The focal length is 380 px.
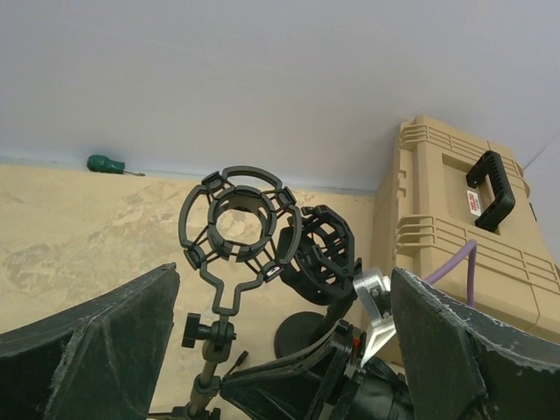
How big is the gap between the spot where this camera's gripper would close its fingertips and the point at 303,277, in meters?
0.218

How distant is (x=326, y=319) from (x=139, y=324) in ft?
1.315

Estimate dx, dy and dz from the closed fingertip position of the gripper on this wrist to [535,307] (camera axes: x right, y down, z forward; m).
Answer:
(0.303, 0.091, 0.276)

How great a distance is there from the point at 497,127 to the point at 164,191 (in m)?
0.709

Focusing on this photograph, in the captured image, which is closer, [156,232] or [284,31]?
[284,31]

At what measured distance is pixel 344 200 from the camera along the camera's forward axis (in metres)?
0.812

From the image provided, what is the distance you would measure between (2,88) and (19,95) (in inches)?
0.87

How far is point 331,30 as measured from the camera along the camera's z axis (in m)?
0.590

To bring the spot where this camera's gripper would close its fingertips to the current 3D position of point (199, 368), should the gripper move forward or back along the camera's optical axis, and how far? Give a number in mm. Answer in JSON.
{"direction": "forward", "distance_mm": 348}

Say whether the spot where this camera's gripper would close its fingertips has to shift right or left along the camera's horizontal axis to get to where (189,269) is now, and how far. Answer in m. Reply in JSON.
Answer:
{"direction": "left", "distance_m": 0.143}

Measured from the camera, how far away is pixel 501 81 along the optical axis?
27.86 inches

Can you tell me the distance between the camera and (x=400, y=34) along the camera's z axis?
2.000 ft

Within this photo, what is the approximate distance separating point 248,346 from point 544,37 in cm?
73.9

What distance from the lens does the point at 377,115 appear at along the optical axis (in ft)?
2.373

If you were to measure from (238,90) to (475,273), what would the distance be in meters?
0.465

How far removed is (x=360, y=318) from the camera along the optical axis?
0.605 metres

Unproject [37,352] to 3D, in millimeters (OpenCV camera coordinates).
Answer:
(-44, 26, 70)

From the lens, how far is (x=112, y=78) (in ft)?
1.977

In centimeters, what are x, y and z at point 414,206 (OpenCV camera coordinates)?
(19.4, -0.4, 53.1)

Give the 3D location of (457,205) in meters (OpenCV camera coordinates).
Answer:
(0.270, -0.007, 0.555)

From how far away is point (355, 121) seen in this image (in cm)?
72.8

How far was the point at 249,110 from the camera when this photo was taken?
679 millimetres

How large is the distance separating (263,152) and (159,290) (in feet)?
2.101

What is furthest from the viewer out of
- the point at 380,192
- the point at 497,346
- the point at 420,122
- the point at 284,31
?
the point at 380,192

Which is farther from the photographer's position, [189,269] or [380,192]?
[380,192]

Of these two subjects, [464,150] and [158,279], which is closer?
[158,279]

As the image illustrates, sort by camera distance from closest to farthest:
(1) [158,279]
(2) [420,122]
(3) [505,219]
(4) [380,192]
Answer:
(1) [158,279] < (3) [505,219] < (2) [420,122] < (4) [380,192]
